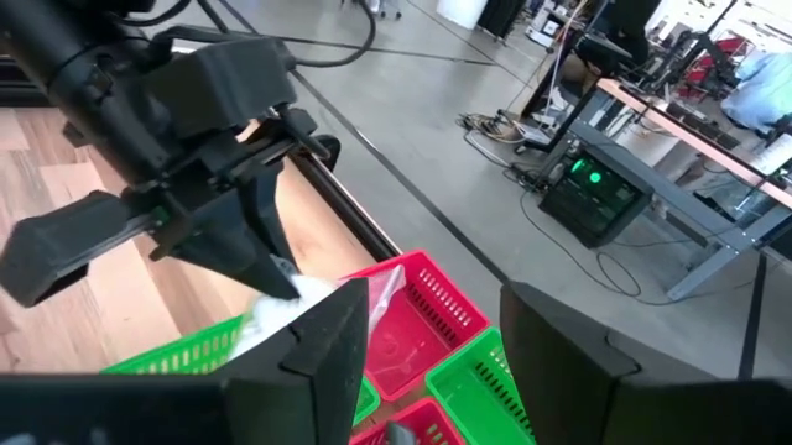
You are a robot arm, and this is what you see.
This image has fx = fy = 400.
> What distance is the green bin at (472, 385) from the robot's fingertips, in inches? No need to be exact.
~13in
